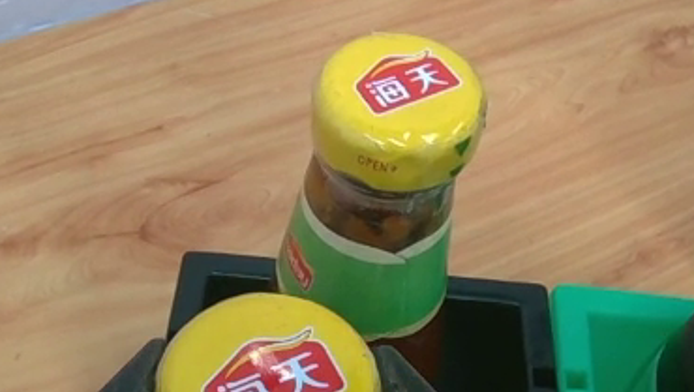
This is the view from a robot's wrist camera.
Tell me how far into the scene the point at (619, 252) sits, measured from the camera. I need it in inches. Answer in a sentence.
In camera coordinates, the point at (619, 252) has a depth of 15.0 inches.
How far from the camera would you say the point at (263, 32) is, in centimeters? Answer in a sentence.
The estimated depth of the point at (263, 32) from the camera is 45.4 centimeters.
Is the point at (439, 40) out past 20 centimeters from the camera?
yes
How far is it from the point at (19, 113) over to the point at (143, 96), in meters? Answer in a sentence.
The point at (19, 113) and the point at (143, 96) sit about 0.062 meters from each other.
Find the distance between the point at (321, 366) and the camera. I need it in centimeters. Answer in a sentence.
The point at (321, 366) has a depth from the camera of 11.2 centimeters.
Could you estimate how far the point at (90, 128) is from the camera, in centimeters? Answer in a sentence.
Measured from the camera, the point at (90, 128) is 39.8 centimeters away.
